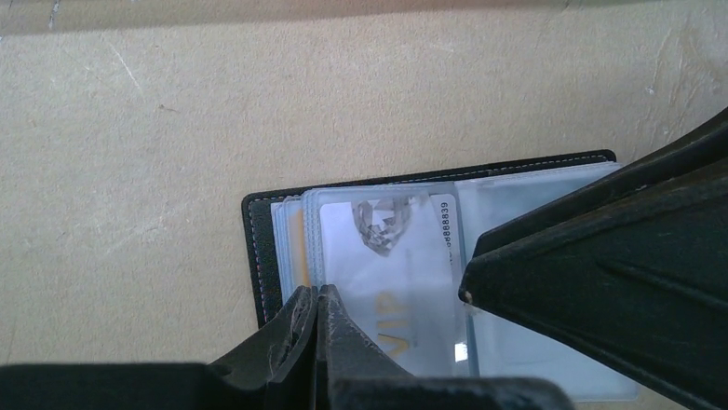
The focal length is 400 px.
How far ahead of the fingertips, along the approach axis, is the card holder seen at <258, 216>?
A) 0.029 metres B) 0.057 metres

A)

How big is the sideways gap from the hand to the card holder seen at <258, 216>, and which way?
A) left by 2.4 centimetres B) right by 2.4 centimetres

A)

